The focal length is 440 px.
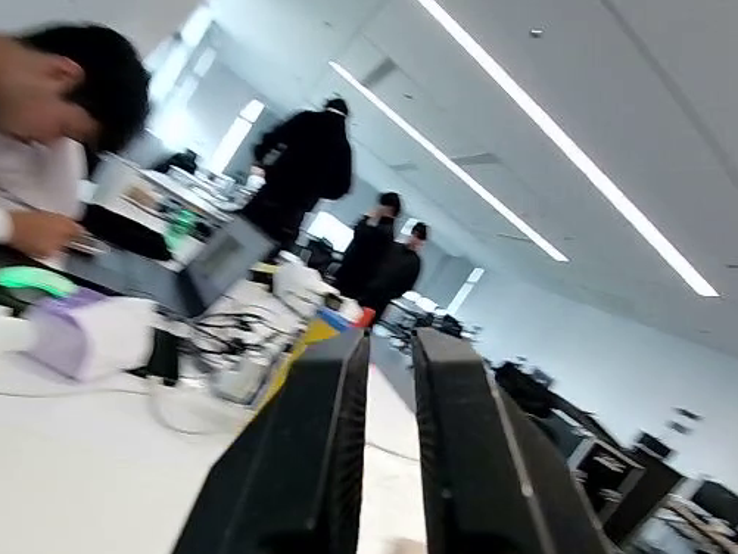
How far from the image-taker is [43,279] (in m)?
0.646

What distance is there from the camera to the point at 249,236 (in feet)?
3.460

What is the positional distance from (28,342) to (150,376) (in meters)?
0.159

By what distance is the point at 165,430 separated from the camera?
1.731 feet

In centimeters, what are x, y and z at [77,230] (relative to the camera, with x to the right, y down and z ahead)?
(-53.2, -8.3, 84.8)

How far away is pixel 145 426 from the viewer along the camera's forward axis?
512 millimetres

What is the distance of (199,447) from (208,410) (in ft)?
0.336

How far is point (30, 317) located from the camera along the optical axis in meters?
0.516

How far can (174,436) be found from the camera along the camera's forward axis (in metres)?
0.524

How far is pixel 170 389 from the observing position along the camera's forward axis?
620 mm

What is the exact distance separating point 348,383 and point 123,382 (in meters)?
0.601

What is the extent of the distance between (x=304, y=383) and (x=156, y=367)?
2.130 feet

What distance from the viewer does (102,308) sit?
0.552 metres

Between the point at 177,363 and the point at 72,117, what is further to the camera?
the point at 72,117

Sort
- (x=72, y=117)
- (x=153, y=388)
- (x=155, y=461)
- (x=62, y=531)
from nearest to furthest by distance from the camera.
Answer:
1. (x=62, y=531)
2. (x=155, y=461)
3. (x=153, y=388)
4. (x=72, y=117)

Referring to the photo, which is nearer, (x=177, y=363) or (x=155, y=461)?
(x=155, y=461)

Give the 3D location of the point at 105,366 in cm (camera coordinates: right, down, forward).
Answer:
(-31.9, 10.9, 54.7)

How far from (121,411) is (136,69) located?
26.75 inches

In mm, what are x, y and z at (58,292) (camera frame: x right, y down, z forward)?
(-432, 23, 640)

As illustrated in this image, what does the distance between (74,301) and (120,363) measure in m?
0.091

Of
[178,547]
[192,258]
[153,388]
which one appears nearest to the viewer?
[178,547]

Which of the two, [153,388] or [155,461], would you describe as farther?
[153,388]

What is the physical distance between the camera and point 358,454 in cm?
7.3
